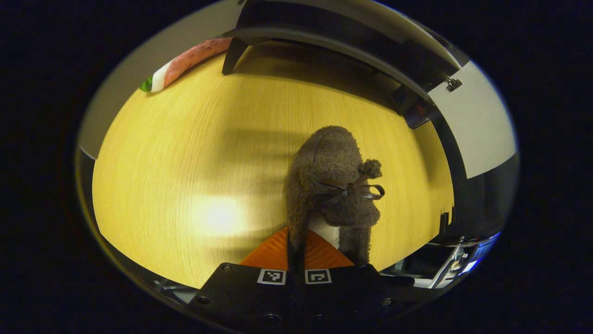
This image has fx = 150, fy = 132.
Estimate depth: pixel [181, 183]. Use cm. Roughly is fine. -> Approximately 12 centimeters.
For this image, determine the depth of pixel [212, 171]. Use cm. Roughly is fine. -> Close to 14 centimeters.
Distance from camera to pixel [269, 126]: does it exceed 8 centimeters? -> yes
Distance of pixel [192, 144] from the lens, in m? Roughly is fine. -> Around 0.14 meters.
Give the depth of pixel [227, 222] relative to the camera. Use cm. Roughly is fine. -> 13 centimeters.
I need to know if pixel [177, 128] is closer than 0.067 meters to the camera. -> no
